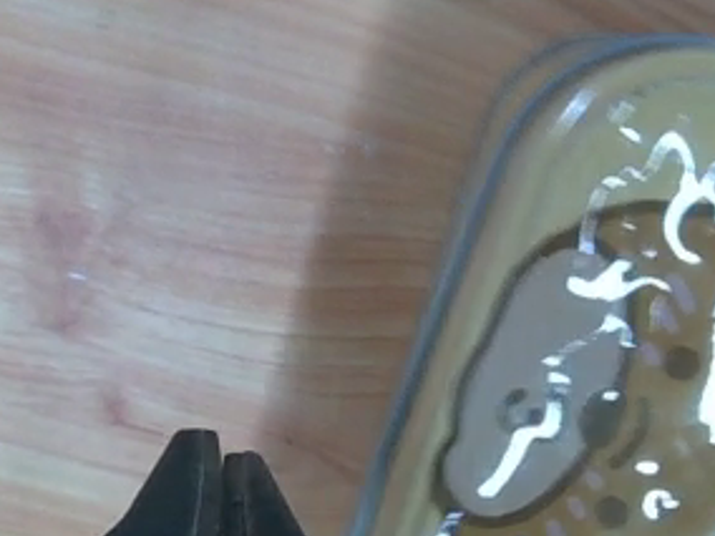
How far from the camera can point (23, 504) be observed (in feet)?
0.696

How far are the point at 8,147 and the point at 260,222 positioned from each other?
49 mm

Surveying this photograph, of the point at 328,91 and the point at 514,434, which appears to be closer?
the point at 514,434

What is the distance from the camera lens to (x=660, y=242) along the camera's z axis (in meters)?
0.141

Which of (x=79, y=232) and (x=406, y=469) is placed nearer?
(x=406, y=469)

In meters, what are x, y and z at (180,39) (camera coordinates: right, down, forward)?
(-0.032, -0.040, 0.193)

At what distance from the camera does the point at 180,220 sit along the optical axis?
0.655ft

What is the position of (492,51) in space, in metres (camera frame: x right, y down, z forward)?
(0.022, -0.037, 0.193)

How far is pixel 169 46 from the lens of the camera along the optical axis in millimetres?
193

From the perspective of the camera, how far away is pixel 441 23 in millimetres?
192

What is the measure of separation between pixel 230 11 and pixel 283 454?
0.273 ft

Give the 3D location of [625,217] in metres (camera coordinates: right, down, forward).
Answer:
(0.033, -0.006, 0.141)

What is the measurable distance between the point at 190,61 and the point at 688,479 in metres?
0.108

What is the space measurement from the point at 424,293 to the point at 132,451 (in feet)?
0.213

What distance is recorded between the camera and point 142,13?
19.2cm

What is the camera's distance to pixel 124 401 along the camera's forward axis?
207mm

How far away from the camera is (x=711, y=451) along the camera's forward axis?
0.146 meters

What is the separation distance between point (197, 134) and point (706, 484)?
0.340 feet

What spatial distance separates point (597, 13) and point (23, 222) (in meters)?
0.108

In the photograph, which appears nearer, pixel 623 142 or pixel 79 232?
pixel 623 142

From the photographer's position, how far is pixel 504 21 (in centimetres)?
19.2
